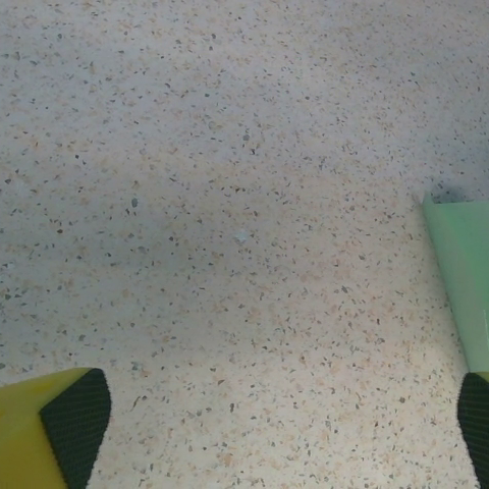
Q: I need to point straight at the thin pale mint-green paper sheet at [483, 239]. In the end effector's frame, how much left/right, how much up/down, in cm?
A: Right: 12.9 centimetres and down: 4.1 centimetres.
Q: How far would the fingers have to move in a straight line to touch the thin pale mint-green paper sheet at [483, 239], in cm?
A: 21.2 centimetres.
